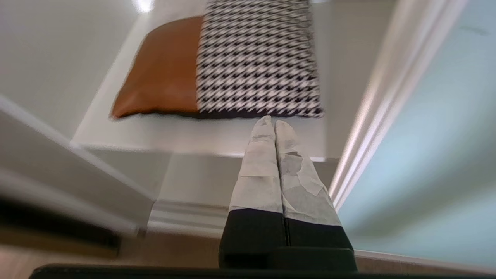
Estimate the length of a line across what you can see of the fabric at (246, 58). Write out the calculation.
Real size ≈ 23.6 cm
Endpoints: (197, 58), (314, 58)
Size in the image = 314 − 197 = 117 px
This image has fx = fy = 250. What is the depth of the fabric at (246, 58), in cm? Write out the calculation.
Depth = focal length × real size / size in the image = 250 × 23.6 / 117 = 50.4 cm
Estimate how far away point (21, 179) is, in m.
0.504
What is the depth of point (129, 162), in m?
0.818
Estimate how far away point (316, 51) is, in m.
0.609
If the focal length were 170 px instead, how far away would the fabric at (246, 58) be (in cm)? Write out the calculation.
Depth = focal length × real size / size in the image = 170 × 23.6 / 117 = 34.3 cm
